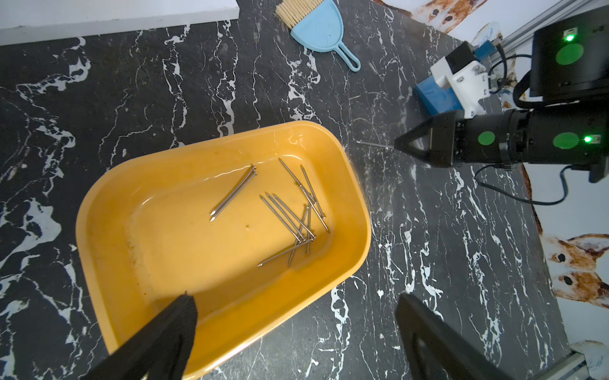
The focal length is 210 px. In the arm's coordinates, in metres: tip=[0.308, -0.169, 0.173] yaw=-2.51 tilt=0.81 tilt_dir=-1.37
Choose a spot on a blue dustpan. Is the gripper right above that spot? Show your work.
Blue dustpan: at (318, 30)
Where the gripper would land: (240, 268)
Offset right in the image ~ 0.104 m
Offset up in the image ~ 0.344 m
Image right, in the arm's axes = (cos(yaw), sin(yaw)) = (cos(-2.51), sin(-2.51)) = (-0.807, -0.590)
Image up, in the arm's axes = (-sin(yaw), cos(yaw)) = (0.590, -0.807)
Move = offset right * image right + offset up * image up = 0.104 * (-0.807, -0.590) + 0.344 * (0.590, -0.807) = (0.119, -0.339) m
Goal = tip + move = (0.308, -0.169) + (0.119, -0.339) = (0.427, -0.508) m
Distance to move = sqrt(0.119**2 + (-0.339)**2) = 0.359 m
Lined up (within 0.02 m)? 0.359 >= 0.02, so no
